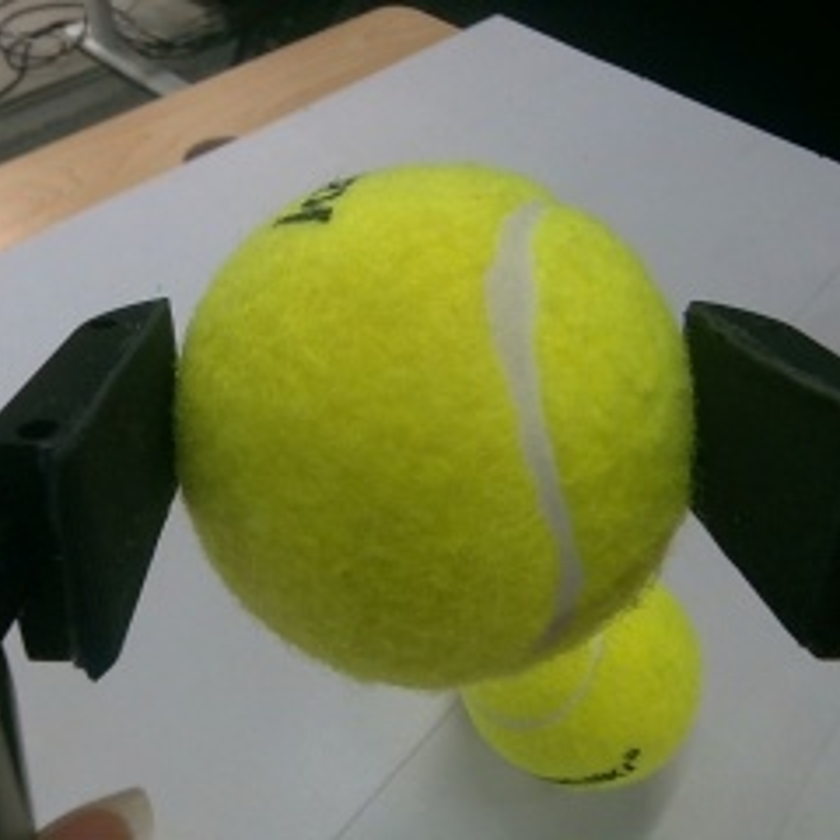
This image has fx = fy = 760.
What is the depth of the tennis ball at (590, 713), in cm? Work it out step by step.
Actual span ~ 5.7 cm
Opposite edges: (507, 758), (698, 655)
Span in pixels = sqrt((698 - 507)**2 + (758 - 655)**2) = 217 px
Distance from the camera = focal length * actual span / span in pixels = 760 * 5.7 / 217 = 20.0 cm
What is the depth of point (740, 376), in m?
0.089
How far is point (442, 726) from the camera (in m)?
0.236
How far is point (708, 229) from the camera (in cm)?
41.7
